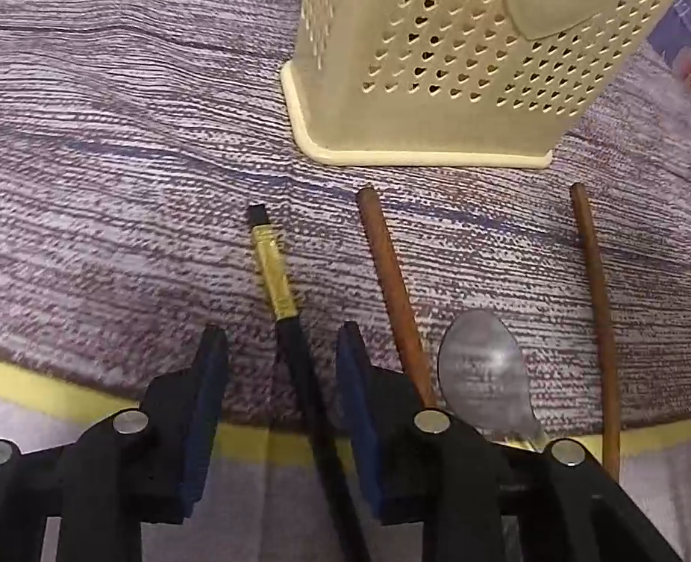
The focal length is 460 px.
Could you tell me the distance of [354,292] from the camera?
149 millimetres

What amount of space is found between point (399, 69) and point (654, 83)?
342mm

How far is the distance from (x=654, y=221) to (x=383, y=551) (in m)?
0.23

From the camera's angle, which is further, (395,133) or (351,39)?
(395,133)

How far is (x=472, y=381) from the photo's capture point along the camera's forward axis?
0.15 m

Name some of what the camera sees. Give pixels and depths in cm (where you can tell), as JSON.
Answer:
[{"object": "gold band", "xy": [278, 286]}, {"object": "metal spoon", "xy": [483, 376], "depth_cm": 14.9}]

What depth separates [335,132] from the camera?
0.16 meters

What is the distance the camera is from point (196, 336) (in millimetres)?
127

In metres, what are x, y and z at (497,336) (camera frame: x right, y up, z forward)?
(0.054, -0.021, 0.157)

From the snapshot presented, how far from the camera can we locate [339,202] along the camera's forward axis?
164mm

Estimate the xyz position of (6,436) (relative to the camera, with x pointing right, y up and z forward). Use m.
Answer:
(-0.091, -0.048, 0.096)

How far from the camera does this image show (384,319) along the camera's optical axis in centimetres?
14.8

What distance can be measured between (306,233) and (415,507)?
0.334 ft

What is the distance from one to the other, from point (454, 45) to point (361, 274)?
83 millimetres

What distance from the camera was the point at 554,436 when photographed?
0.14m

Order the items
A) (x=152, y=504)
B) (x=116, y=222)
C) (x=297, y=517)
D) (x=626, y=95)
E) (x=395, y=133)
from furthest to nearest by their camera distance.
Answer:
(x=626, y=95) → (x=395, y=133) → (x=116, y=222) → (x=297, y=517) → (x=152, y=504)

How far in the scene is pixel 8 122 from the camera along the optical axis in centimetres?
13.7

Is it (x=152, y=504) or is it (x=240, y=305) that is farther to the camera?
(x=240, y=305)
